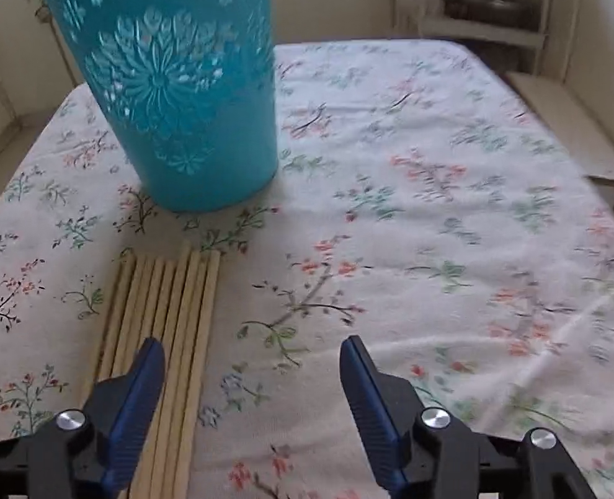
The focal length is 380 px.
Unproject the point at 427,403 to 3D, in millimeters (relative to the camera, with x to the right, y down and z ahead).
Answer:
(54, 65, 150)

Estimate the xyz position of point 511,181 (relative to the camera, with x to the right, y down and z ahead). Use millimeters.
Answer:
(147, -47, 242)

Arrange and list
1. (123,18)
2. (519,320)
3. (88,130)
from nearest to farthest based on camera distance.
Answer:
(123,18) → (519,320) → (88,130)

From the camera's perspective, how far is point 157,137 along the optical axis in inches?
7.31

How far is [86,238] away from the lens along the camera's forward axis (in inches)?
8.93

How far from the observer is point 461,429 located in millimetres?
73

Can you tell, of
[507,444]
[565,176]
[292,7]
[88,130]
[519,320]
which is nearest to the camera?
[507,444]

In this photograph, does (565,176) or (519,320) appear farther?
(565,176)

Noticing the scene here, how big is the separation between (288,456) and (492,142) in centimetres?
26.5

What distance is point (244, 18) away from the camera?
157mm

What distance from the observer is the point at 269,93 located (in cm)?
20.9

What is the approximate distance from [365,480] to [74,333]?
16.7cm

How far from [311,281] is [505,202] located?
142 mm

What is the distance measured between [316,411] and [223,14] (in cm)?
18.0

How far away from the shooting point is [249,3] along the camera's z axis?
0.154 m

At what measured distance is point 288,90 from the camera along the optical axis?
335mm

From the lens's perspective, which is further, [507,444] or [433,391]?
[433,391]

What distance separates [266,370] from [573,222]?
0.218 metres

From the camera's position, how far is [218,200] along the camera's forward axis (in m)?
0.232

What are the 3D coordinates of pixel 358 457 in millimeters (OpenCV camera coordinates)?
(23, 84, 138)

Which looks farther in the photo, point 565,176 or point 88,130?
point 88,130

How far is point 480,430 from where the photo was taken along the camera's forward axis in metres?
0.139

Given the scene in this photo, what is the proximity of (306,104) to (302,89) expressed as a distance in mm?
29
